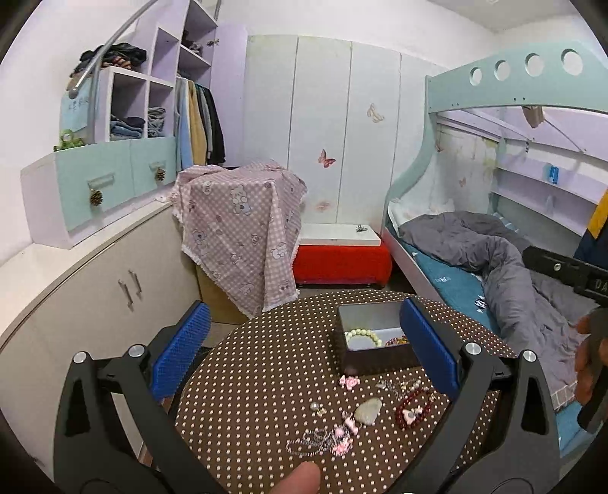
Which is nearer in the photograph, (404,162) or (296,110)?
(296,110)

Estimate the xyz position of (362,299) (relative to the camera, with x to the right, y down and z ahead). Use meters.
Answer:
(0.118, 0.133, 0.463)

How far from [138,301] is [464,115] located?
2.361 meters

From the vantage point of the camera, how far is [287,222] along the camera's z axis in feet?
4.279

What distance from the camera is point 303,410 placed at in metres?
0.237

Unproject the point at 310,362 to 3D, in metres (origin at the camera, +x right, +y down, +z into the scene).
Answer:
(0.007, 0.191, 0.317)

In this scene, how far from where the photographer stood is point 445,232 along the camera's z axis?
1.329 metres

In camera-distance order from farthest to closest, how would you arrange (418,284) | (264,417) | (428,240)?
(428,240) > (418,284) > (264,417)

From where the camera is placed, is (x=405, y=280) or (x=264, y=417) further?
(x=405, y=280)

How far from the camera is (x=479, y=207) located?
173.6cm

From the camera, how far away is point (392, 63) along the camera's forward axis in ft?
4.364

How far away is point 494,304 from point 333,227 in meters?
1.226

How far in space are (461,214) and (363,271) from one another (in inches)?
33.78

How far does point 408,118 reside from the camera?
1.496 metres

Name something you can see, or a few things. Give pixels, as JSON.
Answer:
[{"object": "silver chain", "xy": [307, 442]}]

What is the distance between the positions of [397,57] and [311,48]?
66.0 cm

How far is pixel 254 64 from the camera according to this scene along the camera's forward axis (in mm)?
1328

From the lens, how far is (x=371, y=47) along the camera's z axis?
1.286 m
